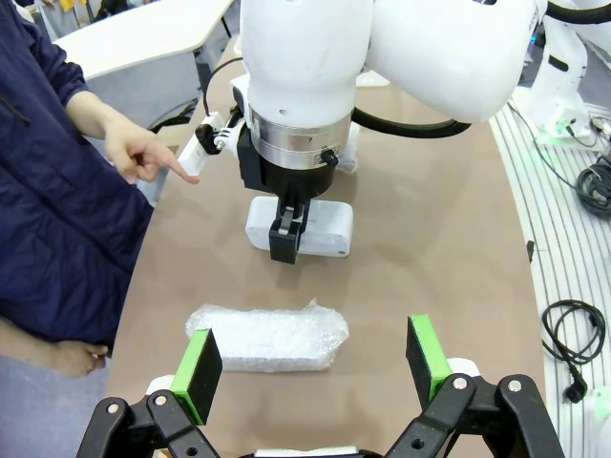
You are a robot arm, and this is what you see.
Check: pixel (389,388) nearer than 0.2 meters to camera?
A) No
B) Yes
A) No
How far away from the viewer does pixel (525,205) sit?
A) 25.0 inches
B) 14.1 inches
A) 25.0 inches
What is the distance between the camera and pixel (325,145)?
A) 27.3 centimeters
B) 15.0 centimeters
A) 27.3 centimeters
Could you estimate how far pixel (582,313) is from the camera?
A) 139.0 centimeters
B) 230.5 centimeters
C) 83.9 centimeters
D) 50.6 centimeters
D) 50.6 centimeters
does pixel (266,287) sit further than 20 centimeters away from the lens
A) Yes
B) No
A) Yes
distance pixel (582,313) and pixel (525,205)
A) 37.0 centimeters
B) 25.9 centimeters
B) 25.9 centimeters
